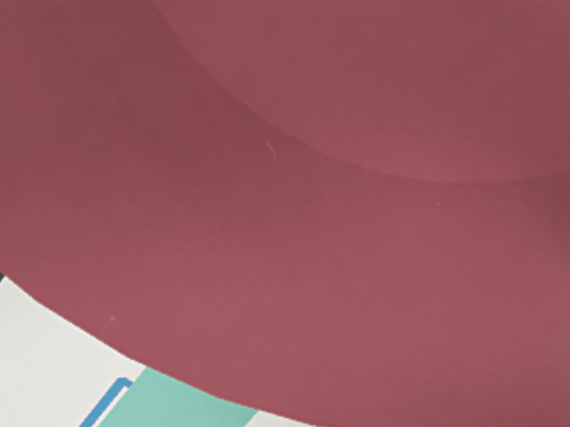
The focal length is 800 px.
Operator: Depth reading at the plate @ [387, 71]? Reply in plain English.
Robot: It's 4.1 inches away.
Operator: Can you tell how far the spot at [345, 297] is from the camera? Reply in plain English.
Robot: 4.5 inches, roughly.
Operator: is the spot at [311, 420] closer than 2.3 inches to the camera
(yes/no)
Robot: No
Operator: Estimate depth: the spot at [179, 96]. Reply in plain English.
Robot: Somewhere near 4.2 inches.
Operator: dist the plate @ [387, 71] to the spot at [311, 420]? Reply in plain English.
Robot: I'd say 2.0 inches.
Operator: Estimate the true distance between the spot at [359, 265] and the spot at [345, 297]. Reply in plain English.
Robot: Roughly 0.2 inches.
